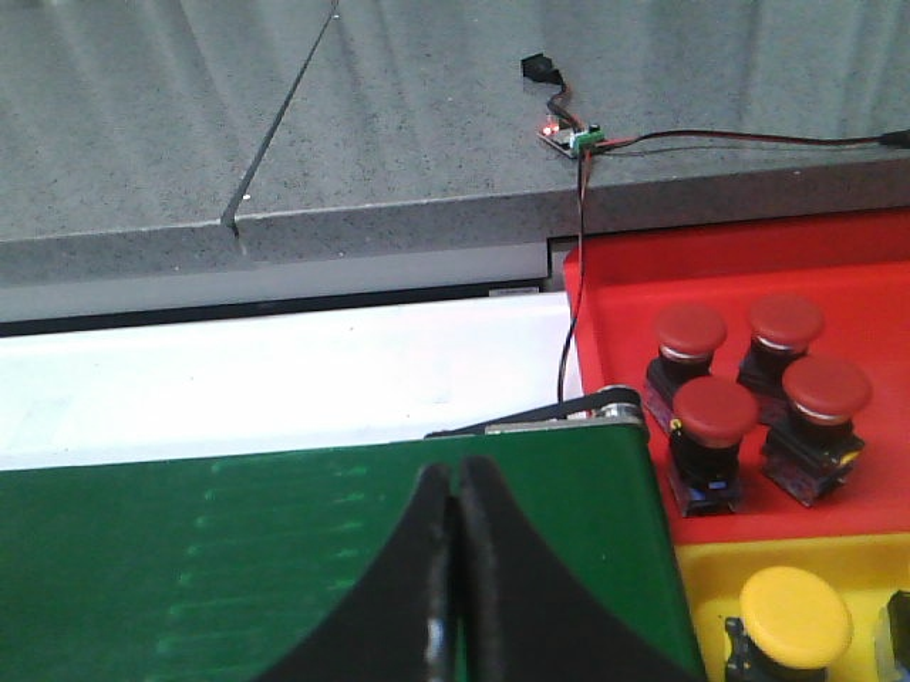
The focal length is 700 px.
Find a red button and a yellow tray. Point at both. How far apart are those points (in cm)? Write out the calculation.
Red button: at (715, 411), depth ≈ 32.8 cm
Yellow tray: at (863, 567), depth ≈ 32.8 cm
Gap across the image ≈ 10.0 cm
Depth gap = 32.8 − 32.8 = 0.0 cm
Distance = √(gap across the image² + depth gap²) = √(10.0² + 0.0²) = 10.0 cm
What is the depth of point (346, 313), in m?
0.546
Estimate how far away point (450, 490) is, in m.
0.100
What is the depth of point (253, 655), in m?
0.280
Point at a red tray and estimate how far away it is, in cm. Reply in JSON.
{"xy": [845, 262], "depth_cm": 50.5}
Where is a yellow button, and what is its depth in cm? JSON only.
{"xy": [798, 621], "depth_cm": 25.4}
